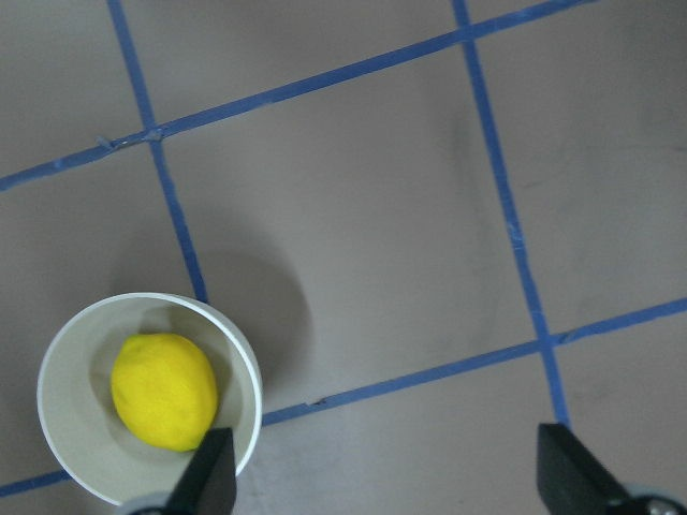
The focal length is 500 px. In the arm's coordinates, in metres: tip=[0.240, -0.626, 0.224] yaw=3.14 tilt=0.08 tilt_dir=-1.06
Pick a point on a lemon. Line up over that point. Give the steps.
Lemon: at (163, 386)
Going straight down, the gripper lands at: (374, 322)
Offset right in the image ≈ -0.150 m
Offset up in the image ≈ -0.036 m
Image right, in the arm's axes = (cos(yaw), sin(yaw)) = (cos(3.14), sin(3.14)) = (-1.000, 0.002)
Image up, in the arm's axes = (-sin(yaw), cos(yaw)) = (-0.002, -1.000)
Move = offset right * image right + offset up * image up = -0.150 * (-1.000, 0.002) + (-0.036) * (-0.002, -1.000) = (0.150, 0.036) m
Goal = tip + move = (0.240, -0.626) + (0.150, 0.036) = (0.390, -0.590) m
Distance to move = sqrt(0.150^2 + 0.036^2) = 0.154 m
Lined up to begin with (within 0.02 m)? 0.154 >= 0.02, so no
